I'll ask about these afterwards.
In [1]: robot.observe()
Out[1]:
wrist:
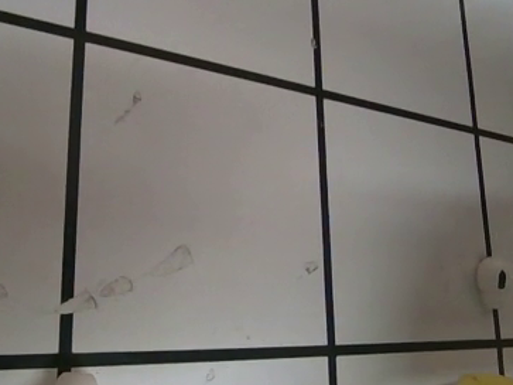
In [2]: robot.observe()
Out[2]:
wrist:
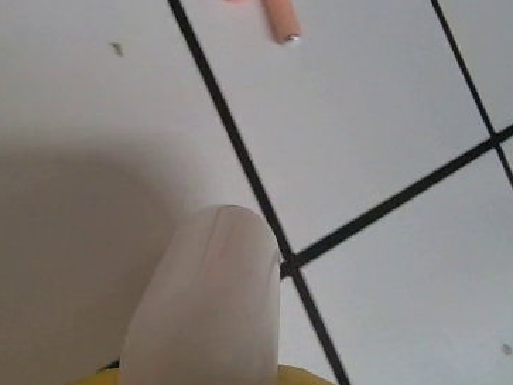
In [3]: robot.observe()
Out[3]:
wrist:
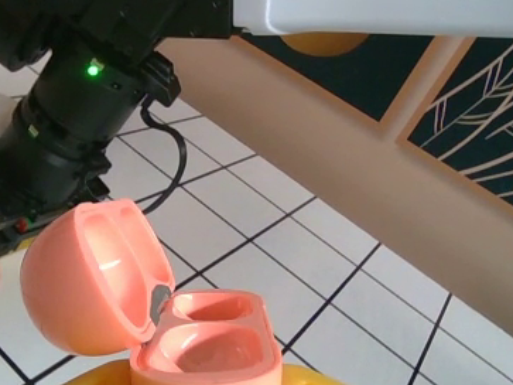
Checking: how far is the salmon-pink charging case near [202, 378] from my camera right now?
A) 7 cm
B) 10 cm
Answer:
A)
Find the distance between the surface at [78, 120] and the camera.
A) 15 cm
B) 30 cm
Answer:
B)
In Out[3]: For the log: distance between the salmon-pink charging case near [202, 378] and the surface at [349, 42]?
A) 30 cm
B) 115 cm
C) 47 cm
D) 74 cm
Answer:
D)
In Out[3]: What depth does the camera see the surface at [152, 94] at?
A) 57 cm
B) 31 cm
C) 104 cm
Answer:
B)
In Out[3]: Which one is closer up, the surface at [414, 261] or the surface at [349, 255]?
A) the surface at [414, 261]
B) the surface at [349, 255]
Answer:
B)
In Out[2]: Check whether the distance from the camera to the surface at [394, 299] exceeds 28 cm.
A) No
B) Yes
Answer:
A)
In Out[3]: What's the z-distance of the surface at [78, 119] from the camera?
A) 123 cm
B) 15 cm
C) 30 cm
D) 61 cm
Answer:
C)
